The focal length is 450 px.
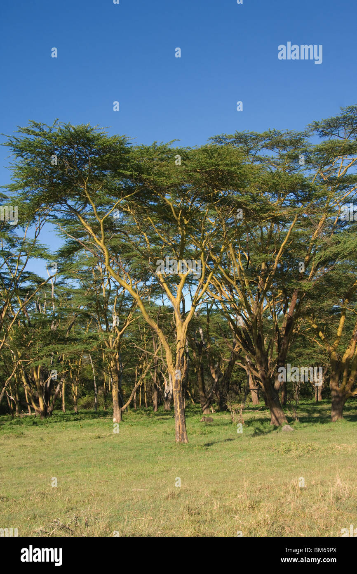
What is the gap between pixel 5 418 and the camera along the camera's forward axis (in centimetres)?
2656

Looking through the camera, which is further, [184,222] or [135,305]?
[135,305]

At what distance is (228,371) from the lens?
2328 cm

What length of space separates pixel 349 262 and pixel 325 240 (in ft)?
12.6

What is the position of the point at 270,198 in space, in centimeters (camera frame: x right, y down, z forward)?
(302, -293, 1484)

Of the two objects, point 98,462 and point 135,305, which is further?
point 135,305

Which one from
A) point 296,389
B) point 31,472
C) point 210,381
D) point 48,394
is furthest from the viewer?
point 210,381

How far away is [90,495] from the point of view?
6797 mm

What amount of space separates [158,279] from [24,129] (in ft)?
25.3

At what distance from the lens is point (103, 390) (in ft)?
140

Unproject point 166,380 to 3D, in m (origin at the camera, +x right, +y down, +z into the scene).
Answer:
(-0.78, 5.99, 28.77)

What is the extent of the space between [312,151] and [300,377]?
11.9 m

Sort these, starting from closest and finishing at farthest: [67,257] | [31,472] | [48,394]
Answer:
1. [31,472]
2. [67,257]
3. [48,394]

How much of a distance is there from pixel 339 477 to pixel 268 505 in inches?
91.1

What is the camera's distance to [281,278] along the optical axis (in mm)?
16234

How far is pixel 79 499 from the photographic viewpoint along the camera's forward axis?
6555mm

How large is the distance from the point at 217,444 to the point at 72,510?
24.6 feet

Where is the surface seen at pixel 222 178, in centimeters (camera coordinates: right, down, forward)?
(120, -294, 1220)

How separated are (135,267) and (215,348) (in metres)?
12.8

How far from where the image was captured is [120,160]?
1227cm

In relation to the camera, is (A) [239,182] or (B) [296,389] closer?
(A) [239,182]

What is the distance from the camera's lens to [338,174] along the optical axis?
16422 millimetres

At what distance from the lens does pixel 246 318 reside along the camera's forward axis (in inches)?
664
